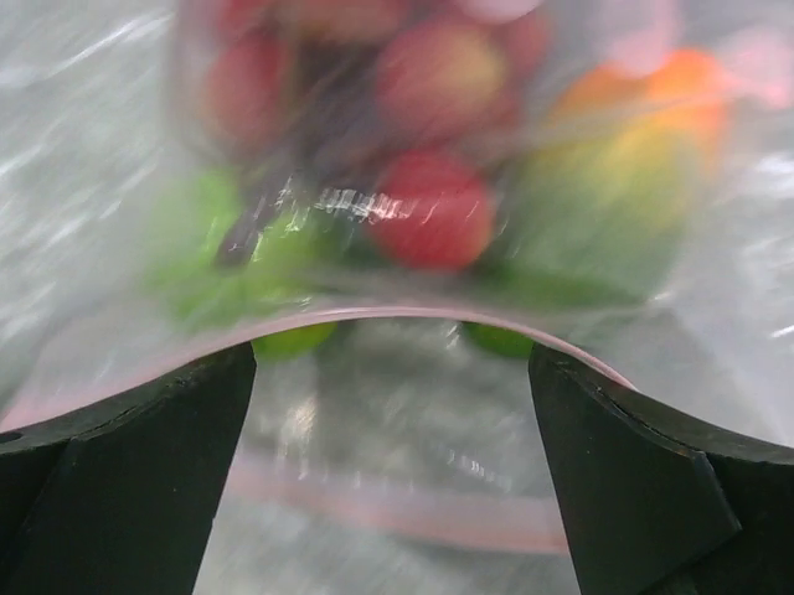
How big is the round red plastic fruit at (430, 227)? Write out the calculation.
Actual size ≈ 4.8 cm
Edges: (418, 267), (453, 157)
Apparent size = √((453 - 418)² + (267 - 157)²) = 115 px
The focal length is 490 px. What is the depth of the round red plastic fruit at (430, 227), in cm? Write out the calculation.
Distance = focal length · actual size / apparent size = 490 · 4.8 / 115 = 20.5 cm
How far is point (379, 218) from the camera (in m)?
0.199
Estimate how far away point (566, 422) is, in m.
0.116
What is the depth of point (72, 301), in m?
0.211
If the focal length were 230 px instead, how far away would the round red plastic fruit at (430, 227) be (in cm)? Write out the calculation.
Distance = focal length · actual size / apparent size = 230 · 4.8 / 115 = 9.6 cm
